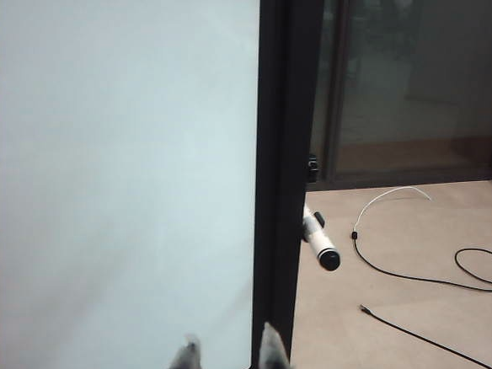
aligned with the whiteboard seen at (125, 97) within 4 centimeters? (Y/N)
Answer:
N
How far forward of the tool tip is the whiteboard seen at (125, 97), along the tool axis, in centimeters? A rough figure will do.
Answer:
18 centimeters or so.
